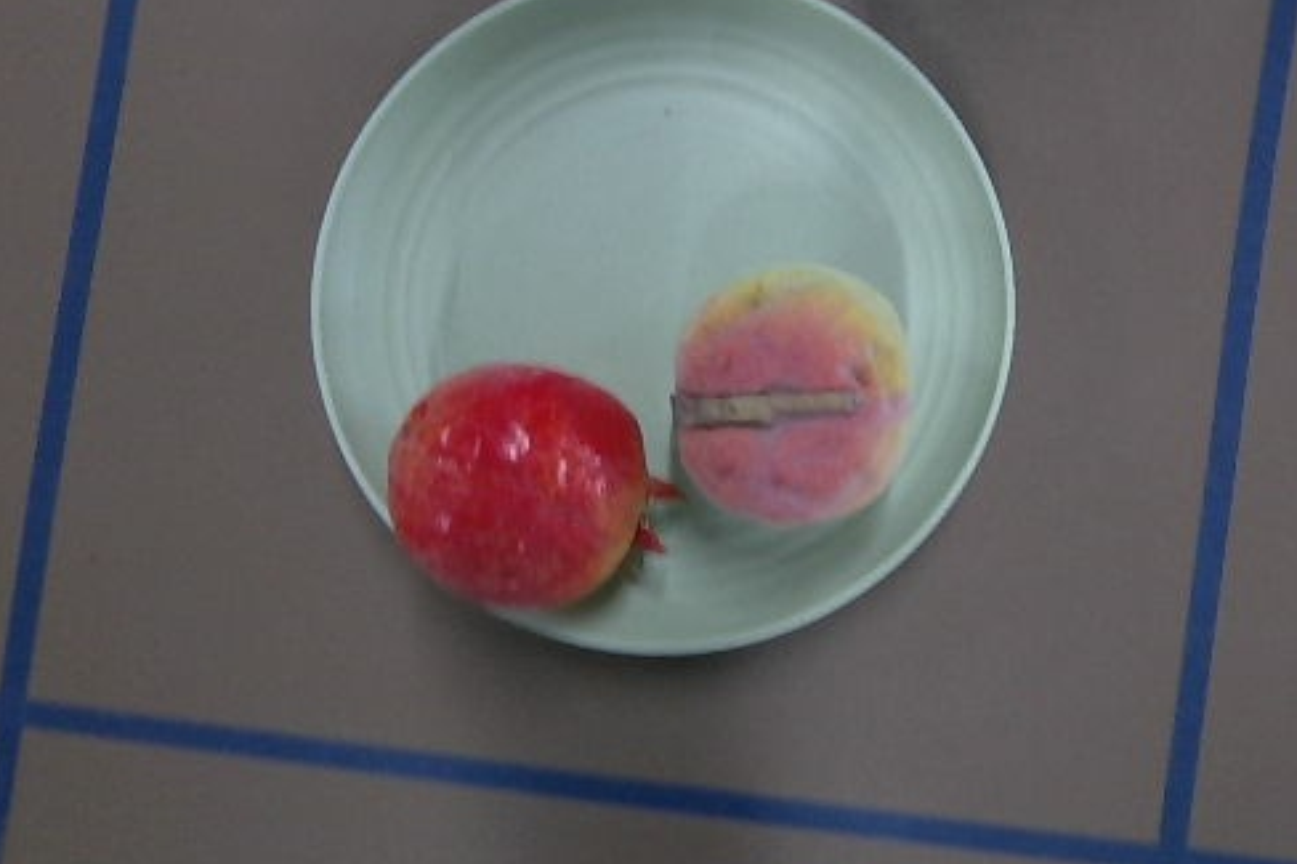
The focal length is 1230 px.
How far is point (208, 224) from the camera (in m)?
0.43
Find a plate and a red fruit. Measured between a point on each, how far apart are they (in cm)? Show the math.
Plate: at (641, 134), depth ≈ 42.6 cm
Red fruit: at (522, 487), depth ≈ 36.0 cm
Gap in the image plane ≈ 11.7 cm
Depth gap = 42.6 - 36.0 = 6.6 cm
Straight-line distance = sqrt(gap in the image plane^2 + depth gap^2) = sqrt(11.7^2 + 6.6^2) = 13.4 cm
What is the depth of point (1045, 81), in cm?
43.2
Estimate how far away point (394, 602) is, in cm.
42.7
